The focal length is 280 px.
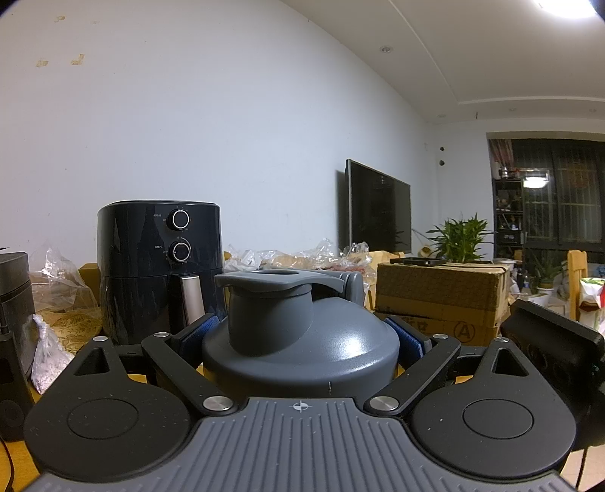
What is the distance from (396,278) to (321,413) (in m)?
0.466

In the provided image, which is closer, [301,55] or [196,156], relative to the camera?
[196,156]

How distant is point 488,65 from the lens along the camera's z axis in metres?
1.567

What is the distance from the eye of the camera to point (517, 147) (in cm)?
254.5

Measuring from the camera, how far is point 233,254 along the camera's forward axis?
0.836 metres

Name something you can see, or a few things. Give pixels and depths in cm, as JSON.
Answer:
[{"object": "dark grey lid", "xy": [299, 341], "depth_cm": 9.0}]

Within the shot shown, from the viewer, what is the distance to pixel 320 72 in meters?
1.454

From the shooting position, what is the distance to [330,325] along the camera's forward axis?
0.095 metres

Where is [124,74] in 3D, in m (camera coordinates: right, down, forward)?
(-0.617, -0.631, 0.685)

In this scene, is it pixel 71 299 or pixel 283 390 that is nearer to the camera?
pixel 283 390

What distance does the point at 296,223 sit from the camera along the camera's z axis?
4.457 feet

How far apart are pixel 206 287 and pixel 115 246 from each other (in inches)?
7.64

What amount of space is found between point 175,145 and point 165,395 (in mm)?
1012

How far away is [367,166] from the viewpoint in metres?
1.666

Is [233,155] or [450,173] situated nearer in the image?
[233,155]

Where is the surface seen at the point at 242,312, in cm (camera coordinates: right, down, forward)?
(-1.9, 1.9, 9.0)

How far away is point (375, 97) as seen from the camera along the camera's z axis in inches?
76.05

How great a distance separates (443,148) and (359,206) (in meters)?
2.137
